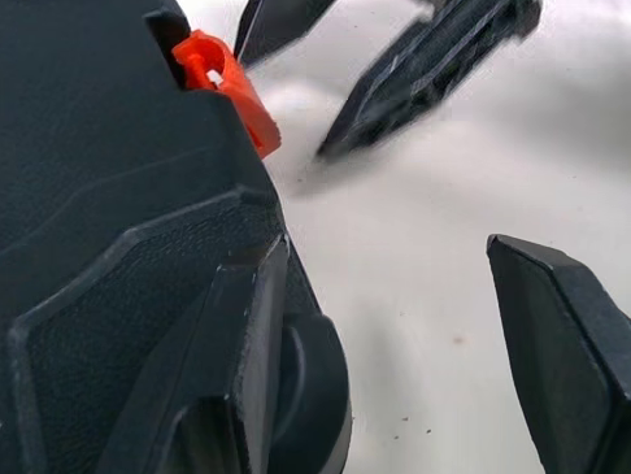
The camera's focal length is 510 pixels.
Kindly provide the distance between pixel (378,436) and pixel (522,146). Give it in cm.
13.5
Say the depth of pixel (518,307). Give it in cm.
8.8
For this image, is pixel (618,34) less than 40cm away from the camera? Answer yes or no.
Yes.
